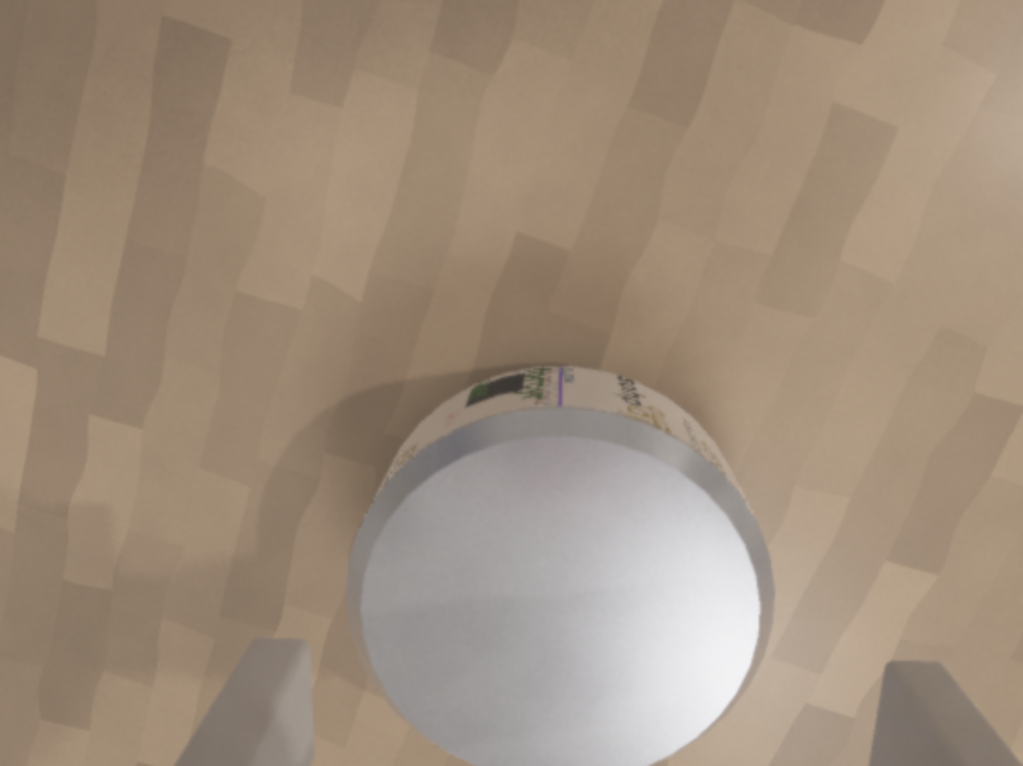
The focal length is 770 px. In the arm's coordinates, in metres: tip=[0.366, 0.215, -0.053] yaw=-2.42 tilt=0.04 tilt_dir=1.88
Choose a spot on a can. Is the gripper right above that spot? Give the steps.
Can: pixel (561, 578)
Going straight down, the gripper lands at: (586, 591)
Error right in the image ≈ -0.005 m
Error up in the image ≈ 0.003 m
Image right, in the arm's axes = (cos(yaw), sin(yaw)) = (cos(-2.42), sin(-2.42)) = (-0.751, -0.661)
Image up, in the arm's axes = (-sin(yaw), cos(yaw)) = (0.661, -0.751)
Move = error right × image right + error up × image up = -0.005 × (-0.751, -0.661) + 0.003 × (0.661, -0.751) = (0.006, 0.001) m
Target = tip + move = (0.366, 0.215) + (0.006, 0.001) = (0.372, 0.216) m
Distance to move = √(0.006² + 0.001²) = 0.006 m
Lined up (within 0.02 m)? 0.006 < 0.02, so yes
